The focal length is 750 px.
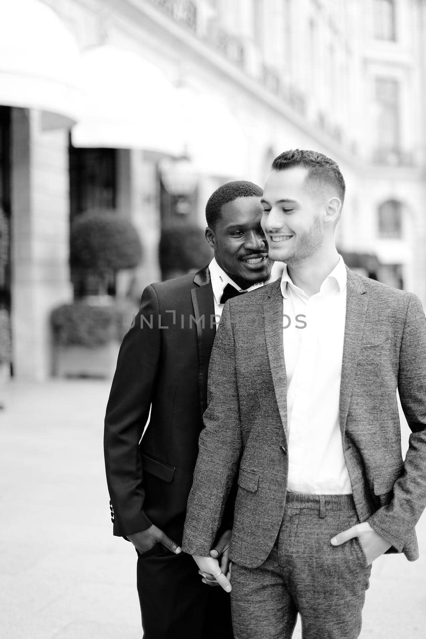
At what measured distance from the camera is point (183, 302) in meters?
2.32

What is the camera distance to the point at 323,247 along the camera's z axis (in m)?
2.03

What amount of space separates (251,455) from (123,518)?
0.47 m

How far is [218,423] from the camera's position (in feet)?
6.83

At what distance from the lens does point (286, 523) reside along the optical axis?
6.50ft

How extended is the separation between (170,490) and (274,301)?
67cm

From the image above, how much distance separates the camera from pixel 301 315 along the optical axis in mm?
2061

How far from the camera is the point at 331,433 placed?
199 centimetres

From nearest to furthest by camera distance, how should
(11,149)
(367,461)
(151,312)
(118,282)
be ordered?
(367,461), (151,312), (11,149), (118,282)

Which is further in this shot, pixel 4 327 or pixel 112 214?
pixel 112 214

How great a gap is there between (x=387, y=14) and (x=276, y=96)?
22088 mm

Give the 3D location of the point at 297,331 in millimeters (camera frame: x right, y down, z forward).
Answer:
(231, 33, 2051)

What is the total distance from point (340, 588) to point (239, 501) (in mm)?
348

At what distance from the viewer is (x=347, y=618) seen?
202 cm

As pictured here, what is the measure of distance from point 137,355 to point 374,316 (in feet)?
2.34

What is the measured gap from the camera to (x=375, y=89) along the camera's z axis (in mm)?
38688

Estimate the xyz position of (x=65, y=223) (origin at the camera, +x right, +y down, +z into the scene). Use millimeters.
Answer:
(-2193, -1429, 11203)

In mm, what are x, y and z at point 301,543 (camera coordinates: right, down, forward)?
(230, 582, 1955)

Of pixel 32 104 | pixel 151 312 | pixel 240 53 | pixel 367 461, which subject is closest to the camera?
pixel 367 461

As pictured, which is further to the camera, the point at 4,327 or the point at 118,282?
the point at 118,282

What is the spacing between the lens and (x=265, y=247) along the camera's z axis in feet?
7.34

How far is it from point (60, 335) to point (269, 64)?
509 inches

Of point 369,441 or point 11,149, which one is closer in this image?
point 369,441
